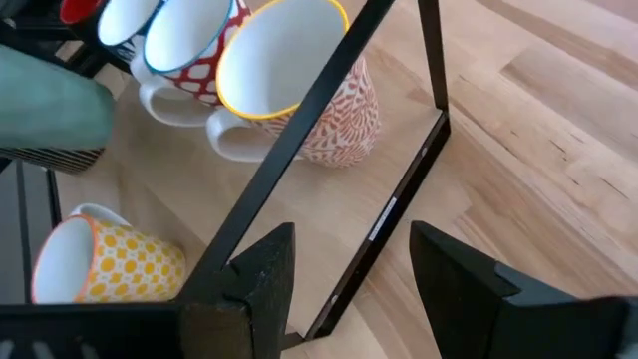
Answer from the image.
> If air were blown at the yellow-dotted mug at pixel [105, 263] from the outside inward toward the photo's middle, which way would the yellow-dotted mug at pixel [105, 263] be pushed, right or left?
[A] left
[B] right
B
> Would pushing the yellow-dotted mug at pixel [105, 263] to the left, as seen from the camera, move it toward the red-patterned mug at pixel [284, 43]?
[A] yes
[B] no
B
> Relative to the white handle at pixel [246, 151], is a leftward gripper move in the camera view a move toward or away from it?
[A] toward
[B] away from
A
